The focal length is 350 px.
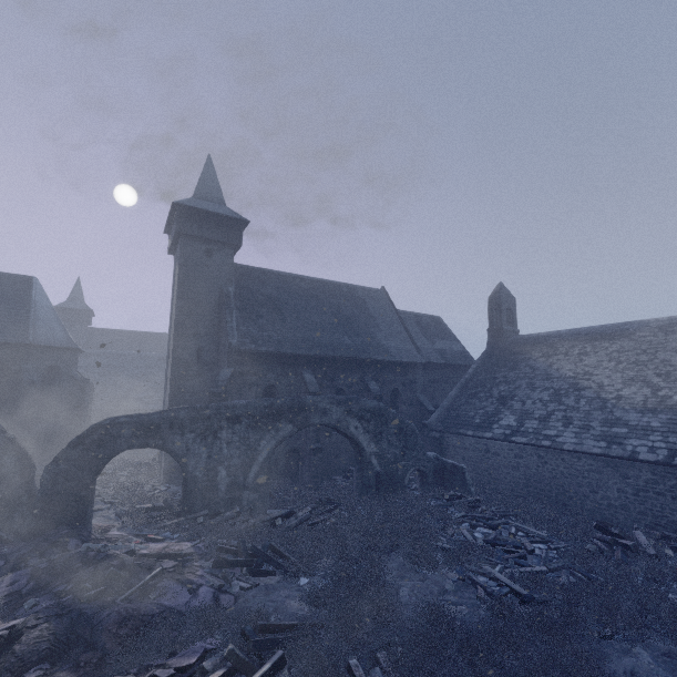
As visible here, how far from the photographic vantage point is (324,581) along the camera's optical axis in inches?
373

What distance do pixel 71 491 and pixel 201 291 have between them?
38.4 ft

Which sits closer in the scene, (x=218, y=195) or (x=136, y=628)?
(x=136, y=628)

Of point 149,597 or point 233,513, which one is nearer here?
point 149,597

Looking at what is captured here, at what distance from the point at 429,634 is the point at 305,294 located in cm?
1991

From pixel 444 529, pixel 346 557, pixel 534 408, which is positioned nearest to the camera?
pixel 346 557

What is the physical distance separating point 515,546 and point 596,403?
851cm

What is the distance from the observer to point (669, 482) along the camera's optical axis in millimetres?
12571

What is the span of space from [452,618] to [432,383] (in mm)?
18777

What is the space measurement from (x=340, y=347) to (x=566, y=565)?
1465 centimetres

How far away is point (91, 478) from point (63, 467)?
3.00 ft

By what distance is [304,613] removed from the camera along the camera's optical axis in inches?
319

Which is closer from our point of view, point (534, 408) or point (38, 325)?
point (534, 408)

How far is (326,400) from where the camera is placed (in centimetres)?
1596

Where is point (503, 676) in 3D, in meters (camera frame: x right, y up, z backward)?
(2.98, -6.10, -6.35)

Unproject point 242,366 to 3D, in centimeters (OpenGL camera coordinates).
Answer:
(-507, -146, -1855)

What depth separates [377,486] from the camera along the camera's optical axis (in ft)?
53.6

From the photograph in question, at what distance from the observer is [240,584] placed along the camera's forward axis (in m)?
9.11

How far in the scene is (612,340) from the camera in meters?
19.2

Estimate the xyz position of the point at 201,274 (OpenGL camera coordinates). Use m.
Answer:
(-7.97, 3.71, -20.50)

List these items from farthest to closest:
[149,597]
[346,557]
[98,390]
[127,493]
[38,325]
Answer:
[98,390], [38,325], [127,493], [346,557], [149,597]

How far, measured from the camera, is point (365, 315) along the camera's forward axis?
84.2 feet

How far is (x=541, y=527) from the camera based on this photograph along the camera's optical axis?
1303 cm
